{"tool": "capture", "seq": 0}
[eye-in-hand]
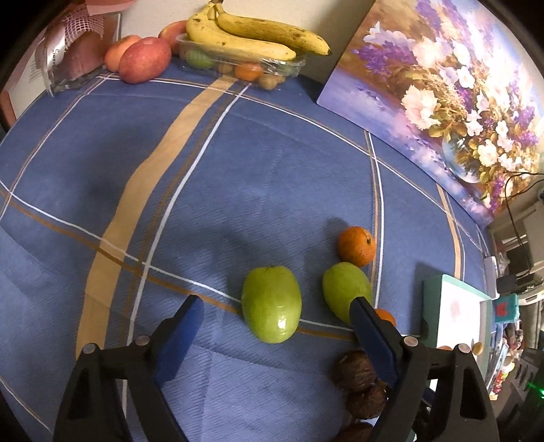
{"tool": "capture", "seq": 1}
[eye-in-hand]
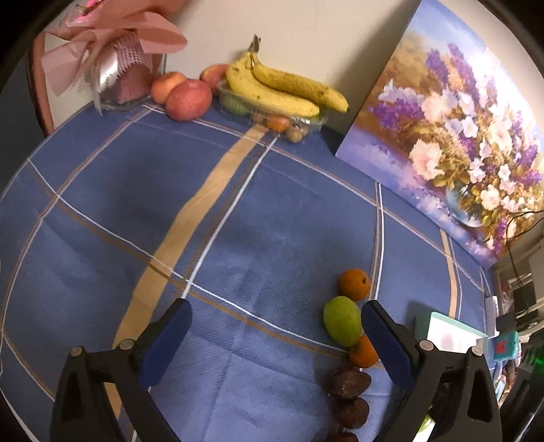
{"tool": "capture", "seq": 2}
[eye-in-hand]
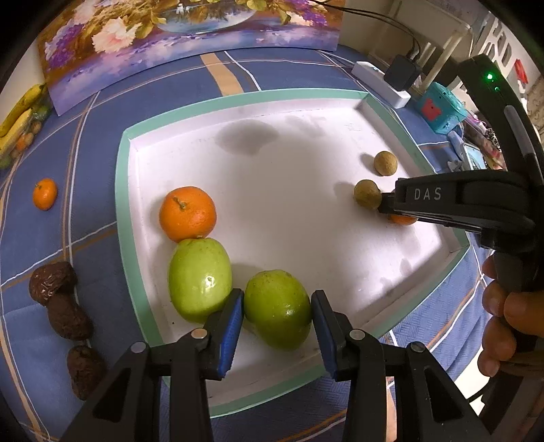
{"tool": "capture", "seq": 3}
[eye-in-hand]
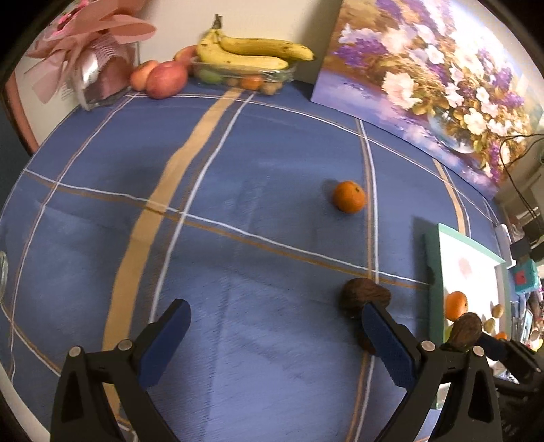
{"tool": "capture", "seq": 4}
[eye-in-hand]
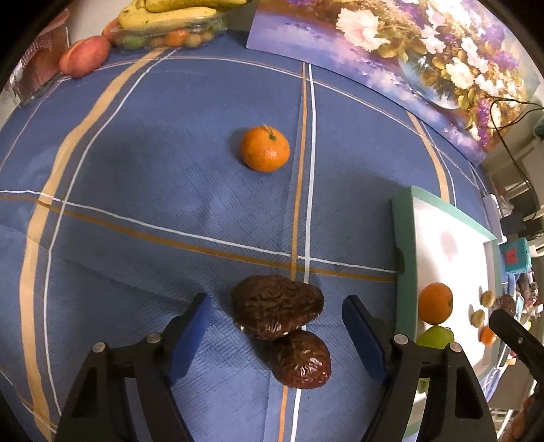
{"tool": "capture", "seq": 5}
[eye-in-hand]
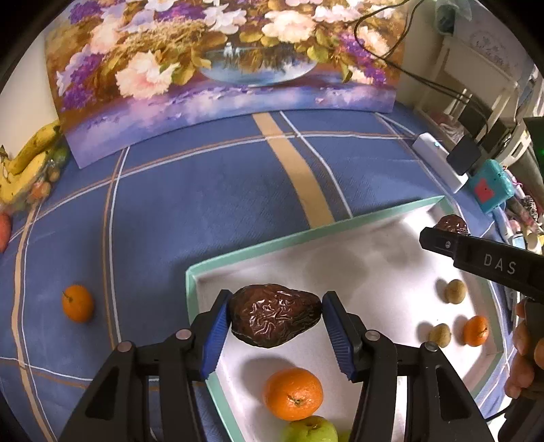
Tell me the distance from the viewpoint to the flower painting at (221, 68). 19.8 cm
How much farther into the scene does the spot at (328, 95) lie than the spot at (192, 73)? 8.3 cm
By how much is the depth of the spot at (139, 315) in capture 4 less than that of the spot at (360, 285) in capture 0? 4.0 cm
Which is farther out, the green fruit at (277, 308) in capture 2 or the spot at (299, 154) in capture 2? the spot at (299, 154) in capture 2
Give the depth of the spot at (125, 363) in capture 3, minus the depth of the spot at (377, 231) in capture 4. -11.3 cm
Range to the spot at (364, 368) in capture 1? 18.6 cm
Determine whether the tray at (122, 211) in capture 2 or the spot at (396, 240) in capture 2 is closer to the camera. the tray at (122, 211) in capture 2
